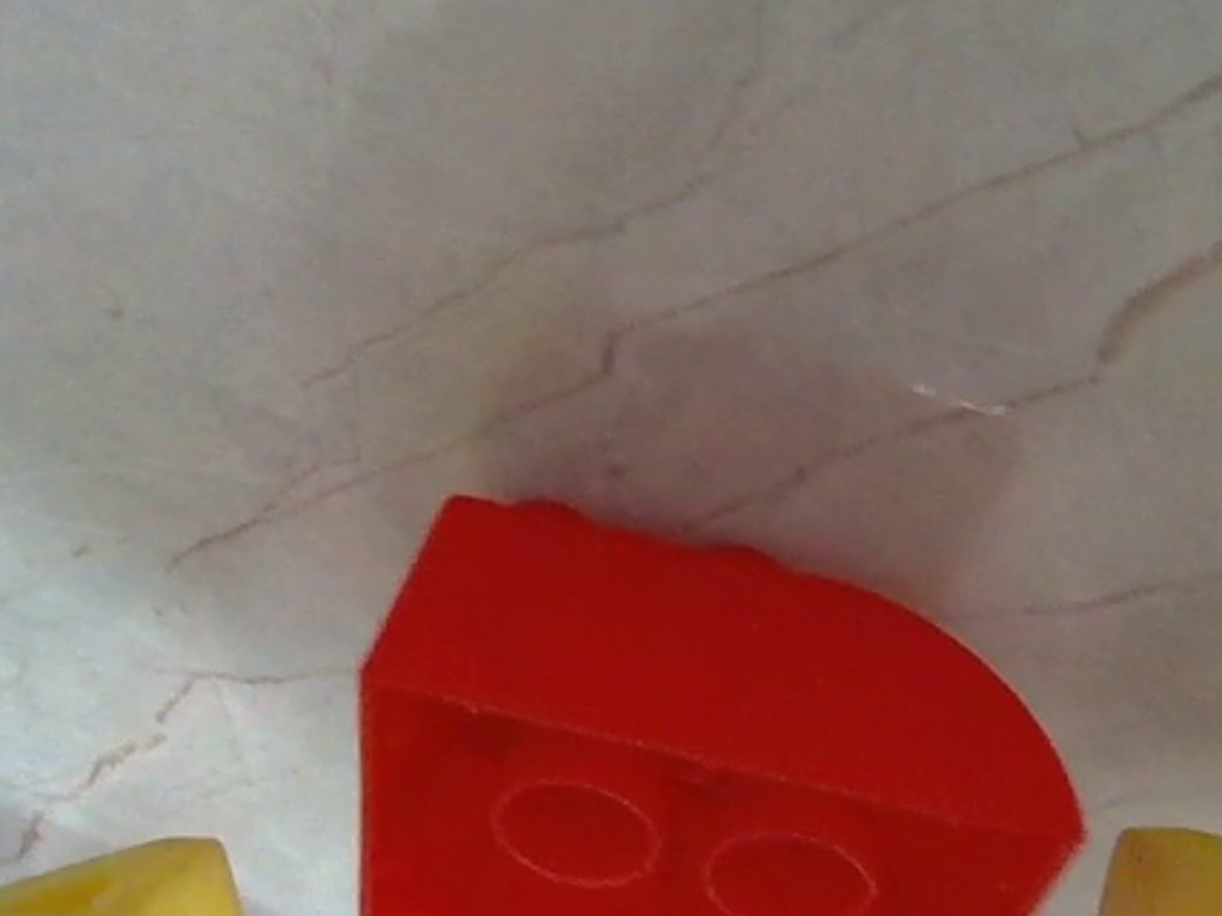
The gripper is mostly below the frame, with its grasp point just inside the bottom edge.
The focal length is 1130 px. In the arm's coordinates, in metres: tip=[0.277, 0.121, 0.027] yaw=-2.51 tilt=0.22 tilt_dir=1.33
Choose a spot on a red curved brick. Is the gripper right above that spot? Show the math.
Red curved brick: at (719, 737)
Spot straight below the gripper: (665, 891)
Gap right in the picture: about 0.004 m
Gap up in the picture: about 0.026 m
Picture right, in the arm's axes = (cos(yaw), sin(yaw)) = (cos(-2.51), sin(-2.51)) = (-0.807, -0.590)
Picture up, in the arm's axes = (-sin(yaw), cos(yaw)) = (0.590, -0.807)
Move = gap right * picture right + gap up * picture up = 0.004 * (-0.807, -0.590) + 0.026 * (0.590, -0.807) = (0.012, -0.023) m
New position = tip + move = (0.277, 0.121) + (0.012, -0.023) = (0.289, 0.098) m
Distance to move = sqrt(0.012^2 + (-0.023)^2) = 0.026 m
Lined up (within 0.02 m)? 0.026 >= 0.02, so no
